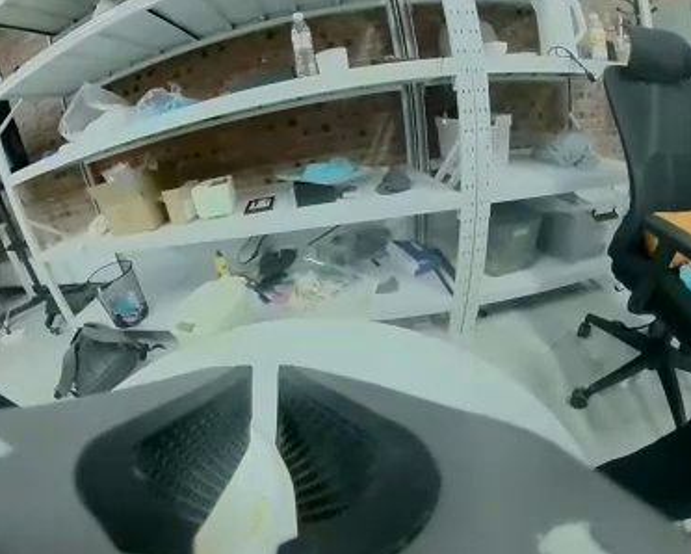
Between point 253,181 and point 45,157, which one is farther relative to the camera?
point 253,181

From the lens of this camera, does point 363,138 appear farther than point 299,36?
Yes

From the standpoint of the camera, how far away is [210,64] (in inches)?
40.50

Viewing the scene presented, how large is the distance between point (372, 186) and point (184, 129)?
1.011 metres

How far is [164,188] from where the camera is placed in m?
0.956

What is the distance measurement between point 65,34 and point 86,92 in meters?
0.876

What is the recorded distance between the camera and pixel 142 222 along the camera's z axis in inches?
34.79

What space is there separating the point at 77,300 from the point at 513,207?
2.562m

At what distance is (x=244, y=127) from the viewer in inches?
48.08

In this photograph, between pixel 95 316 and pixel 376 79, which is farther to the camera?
pixel 95 316

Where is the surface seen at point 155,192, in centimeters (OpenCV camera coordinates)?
(-73.7, -32.2, 89.4)

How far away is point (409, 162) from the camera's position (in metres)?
1.341

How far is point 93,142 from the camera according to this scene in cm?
64.1

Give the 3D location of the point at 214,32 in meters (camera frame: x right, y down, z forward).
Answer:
(-0.542, -1.130, 0.899)

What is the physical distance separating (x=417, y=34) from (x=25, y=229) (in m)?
2.119

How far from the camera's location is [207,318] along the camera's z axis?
773 millimetres

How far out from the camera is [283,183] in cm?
132.5

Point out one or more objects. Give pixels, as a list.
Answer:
- black office chair [667, 205]
